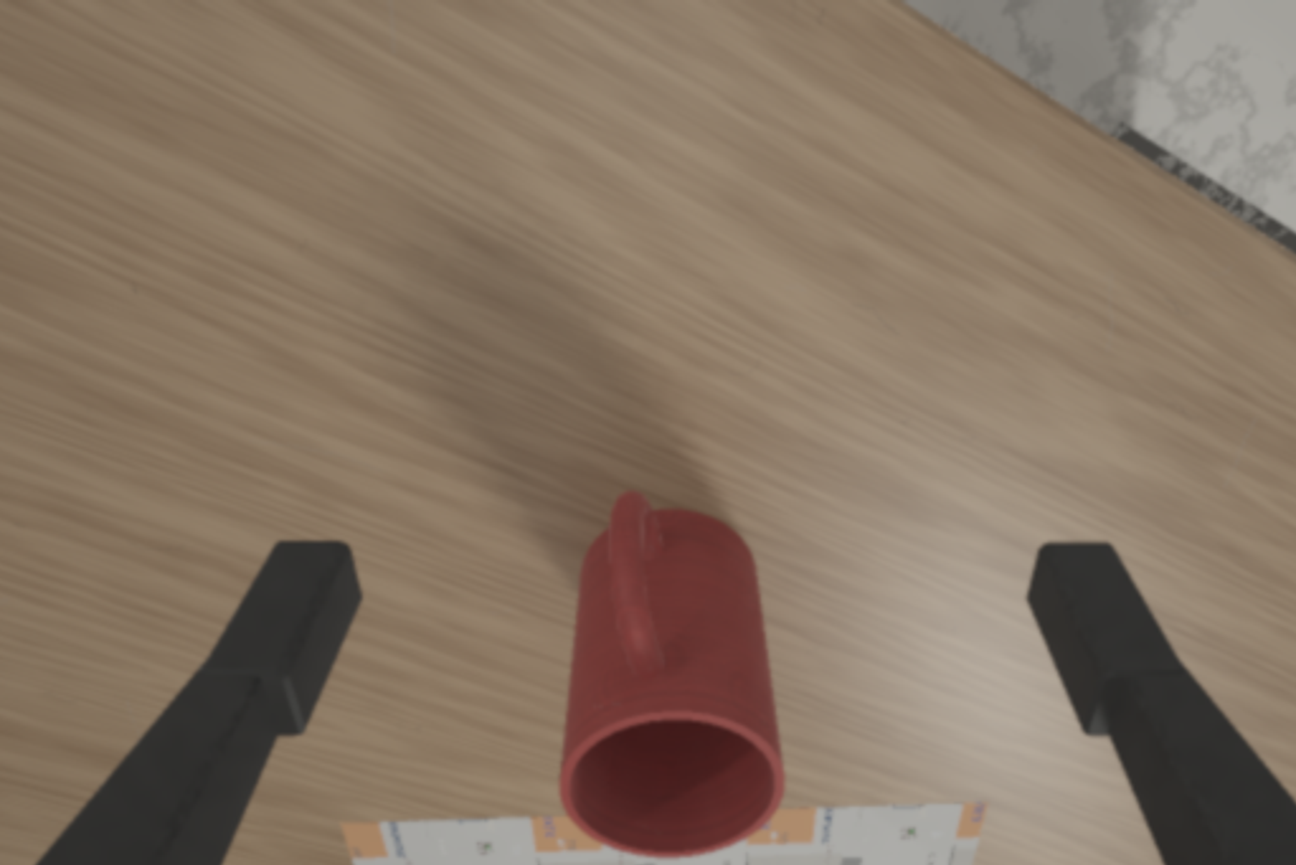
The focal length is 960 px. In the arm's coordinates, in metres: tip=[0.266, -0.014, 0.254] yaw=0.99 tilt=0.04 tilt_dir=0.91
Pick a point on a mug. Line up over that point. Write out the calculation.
Mug: pixel (688, 676)
Going straight down, the gripper lands at: (671, 129)
Gap right in the picture ≈ 0.002 m
Gap up in the picture ≈ -0.134 m
Picture right, in the arm's axes = (cos(yaw), sin(yaw)) = (cos(0.99), sin(0.99)) = (0.549, 0.836)
Picture up, in the arm's axes = (-sin(yaw), cos(yaw)) = (-0.836, 0.549)
Move = gap right × picture right + gap up × picture up = 0.002 × (0.549, 0.836) + (-0.134) × (-0.836, 0.549) = (0.113, -0.072) m
Target = tip + move = (0.266, -0.014) + (0.113, -0.072) = (0.379, -0.086) m
Length of the move = √(0.113² + (-0.072)²) = 0.134 m
Lined up to begin with (within 0.02 m)? 0.134 ≥ 0.02, so no
